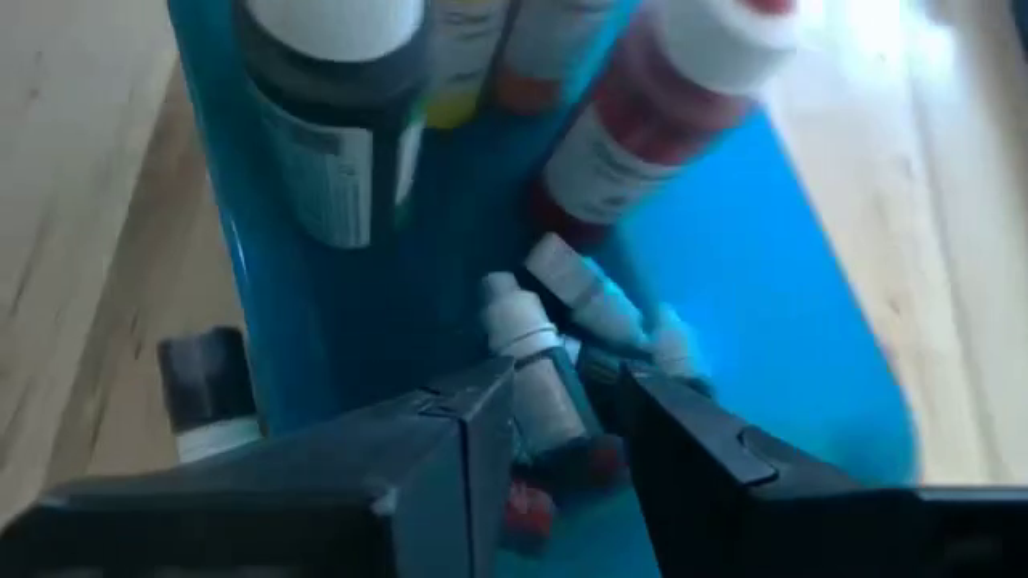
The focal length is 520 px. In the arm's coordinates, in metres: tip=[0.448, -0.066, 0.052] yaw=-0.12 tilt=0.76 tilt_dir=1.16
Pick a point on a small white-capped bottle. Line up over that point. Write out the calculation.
Small white-capped bottle: at (530, 347)
Going straight down, the gripper lands at: (549, 390)
Offset right in the picture ≈ -0.004 m
Offset up in the picture ≈ 0.011 m
Picture right, in the arm's axes = (cos(yaw), sin(yaw)) = (cos(-0.12), sin(-0.12)) = (0.993, -0.120)
Picture up, in the arm's axes = (-sin(yaw), cos(yaw)) = (0.120, 0.993)
Move = offset right × picture right + offset up × picture up = -0.004 × (0.993, -0.120) + 0.011 × (0.120, 0.993) = (-0.003, 0.011) m
Goal = tip + move = (0.448, -0.066) + (-0.003, 0.011) = (0.445, -0.055) m
Length of the move = √((-0.003)² + 0.011²) = 0.011 m
Lined up to begin with (within 0.02 m)? 0.011 < 0.02, so yes
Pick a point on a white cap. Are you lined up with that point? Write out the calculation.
White cap: at (338, 23)
Going straight down, the gripper lands at: (549, 390)
Offset right in the picture ≈ -0.050 m
Offset up in the picture ≈ 0.042 m
Picture right, in the arm's axes = (cos(yaw), sin(yaw)) = (cos(-0.12), sin(-0.12)) = (0.993, -0.120)
Picture up, in the arm's axes = (-sin(yaw), cos(yaw)) = (0.120, 0.993)
Move = offset right × picture right + offset up × picture up = -0.050 × (0.993, -0.120) + 0.042 × (0.120, 0.993) = (-0.045, 0.048) m
Goal = tip + move = (0.448, -0.066) + (-0.045, 0.048) = (0.403, -0.018) m
Length of the move = √((-0.045)² + 0.048²) = 0.066 m
Lined up (within 0.02 m)? 0.066 ≥ 0.02, so no
